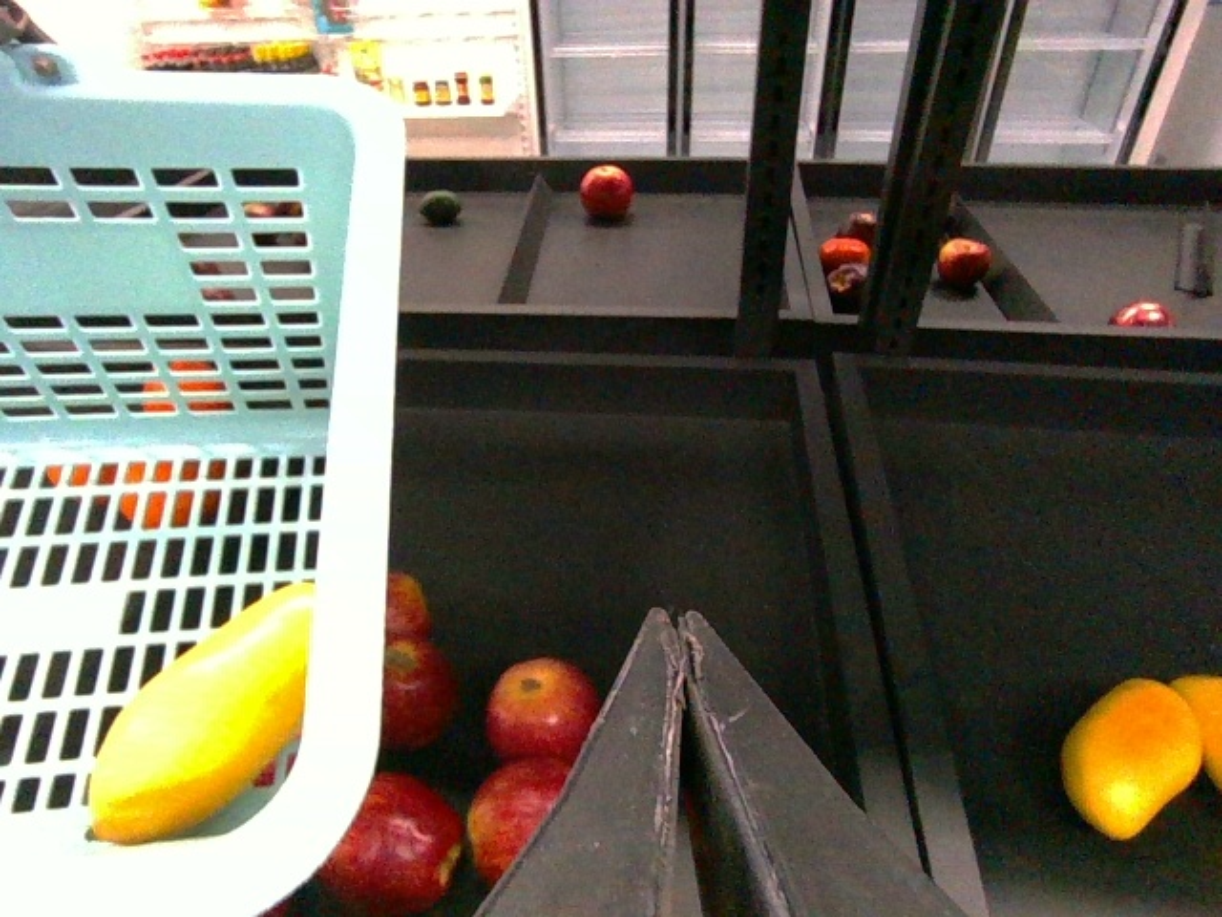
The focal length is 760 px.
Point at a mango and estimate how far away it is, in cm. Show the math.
Position in the image: (201, 717)
Endpoints: (168, 667), (258, 776)
Span in pixels = sqrt((258 - 168)^2 + (776 - 667)^2) = 141 px
Real span ≈ 5.6 cm
Distance from the camera = focal length * real span / span in pixels = 760 * 5.6 / 141 = 30.2 cm
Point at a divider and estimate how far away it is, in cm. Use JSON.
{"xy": [869, 633], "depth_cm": 57.4}
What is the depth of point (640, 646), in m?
0.088
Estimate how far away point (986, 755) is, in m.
0.522
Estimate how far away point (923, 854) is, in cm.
43.3
